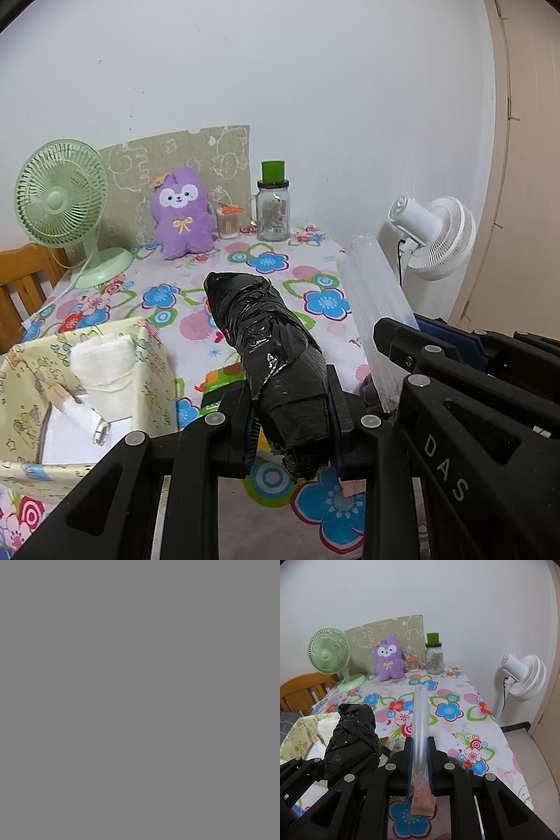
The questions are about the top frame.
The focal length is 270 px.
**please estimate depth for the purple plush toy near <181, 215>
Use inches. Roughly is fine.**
22 inches

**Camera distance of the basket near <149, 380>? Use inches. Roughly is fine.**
7 inches

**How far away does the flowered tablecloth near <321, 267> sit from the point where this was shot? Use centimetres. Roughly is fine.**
51 centimetres

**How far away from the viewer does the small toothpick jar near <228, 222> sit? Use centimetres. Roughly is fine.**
63 centimetres

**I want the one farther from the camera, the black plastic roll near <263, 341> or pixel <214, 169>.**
Pixel <214, 169>

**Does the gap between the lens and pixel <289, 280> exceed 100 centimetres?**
No

